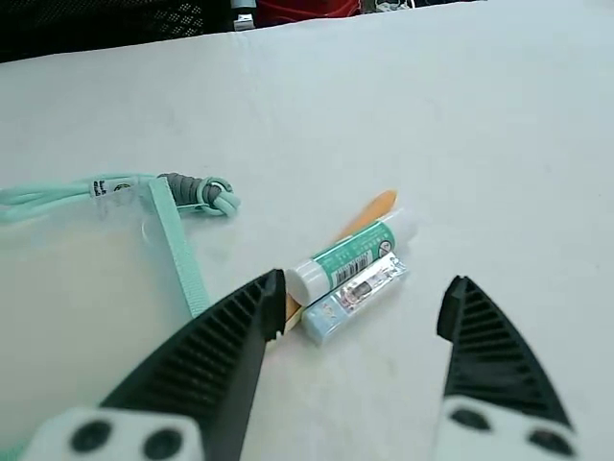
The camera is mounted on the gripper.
<question>Compute the norm of the vector from the glue stick at 350,254 to the spot at 82,425. In centimetres, please.</question>
<answer>15.6 cm.</answer>
<question>Looking at this photo, what's the depth of the small blue tube at 350,293, in centimetres?</question>
<answer>20.8 cm.</answer>
<question>Is it the case that the spot at 400,351 is closer to the camera than the spot at 147,201?</question>
<answer>Yes.</answer>
<question>Let me know the depth of the orange pen at 369,212. In centimetres, please.</question>
<answer>26.2 cm.</answer>
